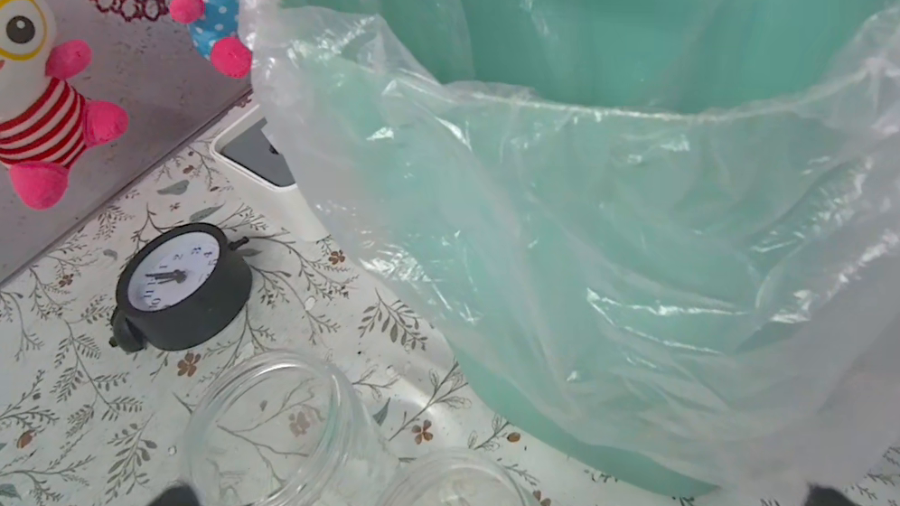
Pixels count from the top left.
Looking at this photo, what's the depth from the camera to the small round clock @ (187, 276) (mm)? 464 mm
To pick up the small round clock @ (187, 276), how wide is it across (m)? 0.112 m
